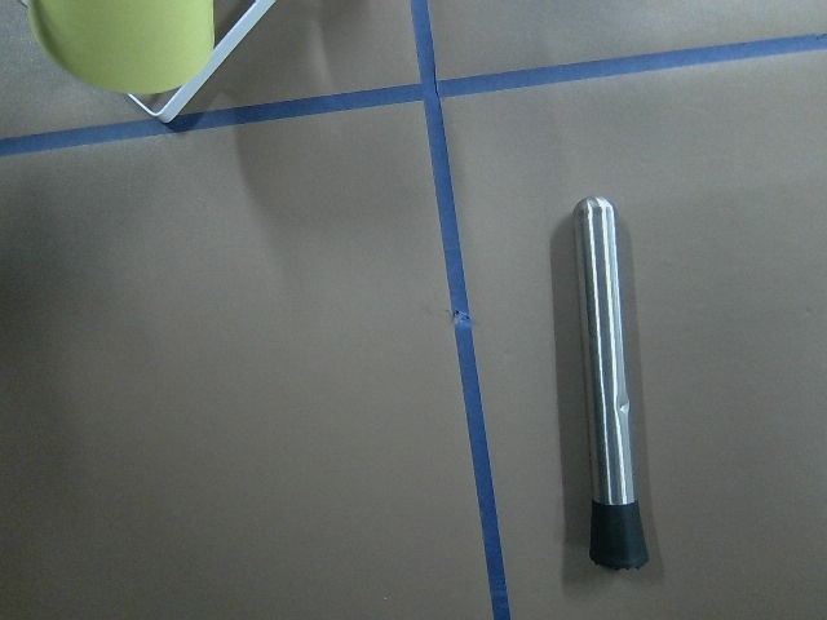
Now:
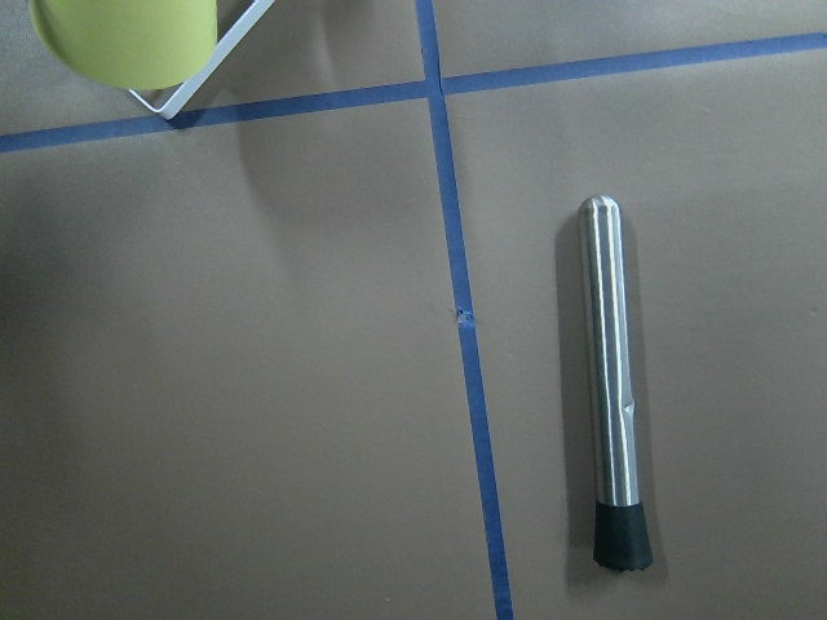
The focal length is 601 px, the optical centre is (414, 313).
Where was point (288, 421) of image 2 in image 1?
[286, 422]
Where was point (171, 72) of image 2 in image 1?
[168, 76]
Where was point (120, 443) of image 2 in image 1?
[120, 444]
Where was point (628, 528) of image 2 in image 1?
[624, 527]
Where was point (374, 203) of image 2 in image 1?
[370, 205]
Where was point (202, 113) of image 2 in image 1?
[200, 116]
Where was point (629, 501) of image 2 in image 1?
[625, 500]
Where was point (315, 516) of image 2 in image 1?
[313, 515]
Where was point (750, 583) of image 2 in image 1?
[745, 581]
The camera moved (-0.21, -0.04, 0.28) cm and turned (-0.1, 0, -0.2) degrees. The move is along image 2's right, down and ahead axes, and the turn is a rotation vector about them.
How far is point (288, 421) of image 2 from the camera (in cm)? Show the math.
In image 1: (286, 422)
Lens distortion: small
Without the rotation = (286, 422) rotated by (0.1, 0, 0.2) degrees = (286, 420)
Shift in x = 286 - 288 = -2 px, too small to triangulate
Depth ≈ 35.0 cm
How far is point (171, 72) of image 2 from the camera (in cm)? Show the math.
In image 1: (168, 76)
Lens distortion: small
Without the rotation = (168, 76) rotated by (0.1, 0, 0.2) degrees = (169, 74)
Shift in x = 169 - 171 = -2 px, too small to triangulate
Depth ≈ 25.6 cm
